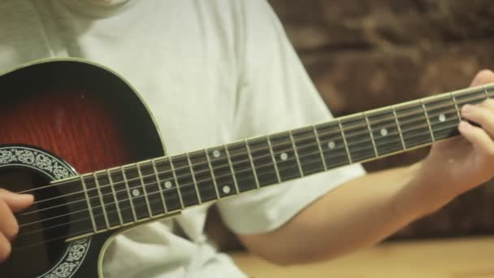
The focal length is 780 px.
Input: What distance is the fret wire seen at x=101, y=199 from the camera at? Use centimeters.
Output: 74 centimeters
Input: Guess how far the spot at pixel x=122, y=166 is from the lens. Use centimeters.
Output: 74 centimeters
Input: Give the depth of the spot at pixel x=400, y=25 relative to the camera. Use centimeters.
Output: 111 centimeters
Input: Which of the spot at pixel x=275, y=50 and the spot at pixel x=17, y=186 is at the front, depth-wise?
Output: the spot at pixel x=17, y=186
